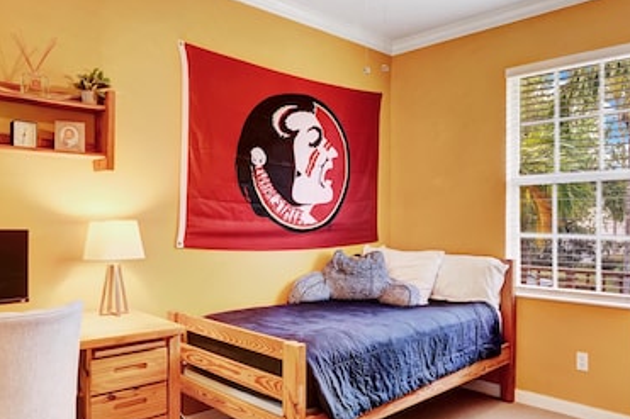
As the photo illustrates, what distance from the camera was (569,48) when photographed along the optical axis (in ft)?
11.2

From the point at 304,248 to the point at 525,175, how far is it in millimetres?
1657

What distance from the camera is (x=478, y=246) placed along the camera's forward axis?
3.81 meters

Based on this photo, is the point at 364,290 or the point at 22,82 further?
the point at 364,290

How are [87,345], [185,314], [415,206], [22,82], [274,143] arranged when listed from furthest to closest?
[415,206], [274,143], [185,314], [22,82], [87,345]

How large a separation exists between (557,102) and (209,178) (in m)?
2.39

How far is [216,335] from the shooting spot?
2.66 metres

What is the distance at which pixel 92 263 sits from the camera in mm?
2757

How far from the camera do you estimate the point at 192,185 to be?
3.15 m

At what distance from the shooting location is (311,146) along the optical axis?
3772 mm

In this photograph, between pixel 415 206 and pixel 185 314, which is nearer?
pixel 185 314

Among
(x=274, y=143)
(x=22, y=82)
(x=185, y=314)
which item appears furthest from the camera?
(x=274, y=143)

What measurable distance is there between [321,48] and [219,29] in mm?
896

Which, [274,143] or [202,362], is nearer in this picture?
[202,362]

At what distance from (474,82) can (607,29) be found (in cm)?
91

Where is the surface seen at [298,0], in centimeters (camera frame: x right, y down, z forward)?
(-12, -144, 362)

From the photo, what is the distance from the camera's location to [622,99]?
10.6 feet

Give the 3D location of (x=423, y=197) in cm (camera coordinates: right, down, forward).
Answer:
(88, -9, 419)

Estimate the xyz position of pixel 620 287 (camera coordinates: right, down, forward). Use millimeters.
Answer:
(1910, 490, 3185)

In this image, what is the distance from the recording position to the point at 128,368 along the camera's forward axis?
223 centimetres

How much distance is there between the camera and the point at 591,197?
334 centimetres

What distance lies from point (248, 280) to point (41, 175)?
1406 mm

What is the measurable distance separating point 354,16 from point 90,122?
2.11 m
